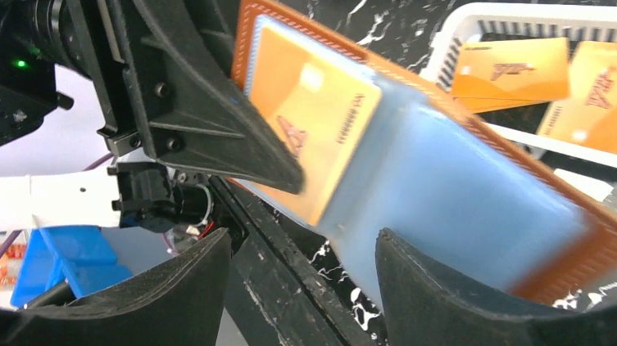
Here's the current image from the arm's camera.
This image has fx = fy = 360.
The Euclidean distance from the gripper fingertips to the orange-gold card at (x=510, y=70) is 27.4 centimetres.
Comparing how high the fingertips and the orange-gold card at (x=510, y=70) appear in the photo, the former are lower.
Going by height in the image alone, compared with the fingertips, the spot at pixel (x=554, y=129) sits higher.
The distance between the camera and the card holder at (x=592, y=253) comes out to 10.0 centimetres.
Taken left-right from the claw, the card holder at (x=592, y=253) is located 8.2 centimetres to the right.
